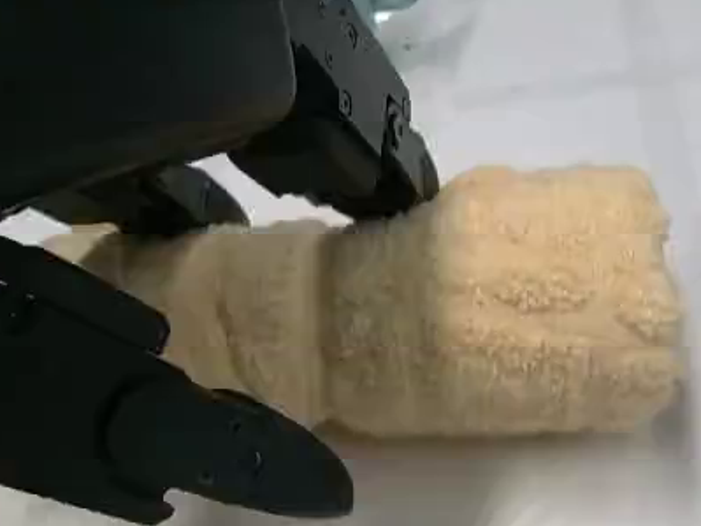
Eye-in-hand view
Point x=520, y=48 lies at roughly 12.0 inches from the camera.
From the viewpoint, point x=686, y=124 is farther than point x=464, y=393 by approximately 3.5 inches.
The distance between the lens and point x=346, y=521 is 6.7 inches.
The depth of point x=345, y=377 is 6.1 inches.
The image puts point x=482, y=111 at a depth of 11.0 inches.
